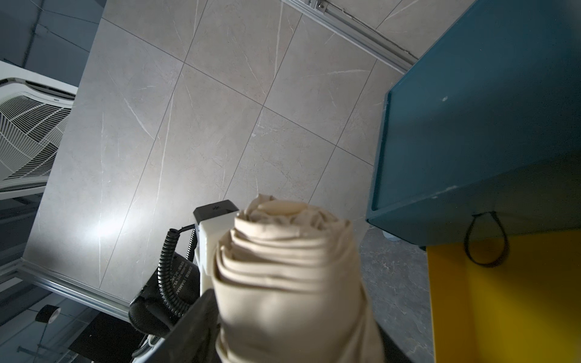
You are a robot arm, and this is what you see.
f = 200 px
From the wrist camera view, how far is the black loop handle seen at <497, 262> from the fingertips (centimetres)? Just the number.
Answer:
14.9
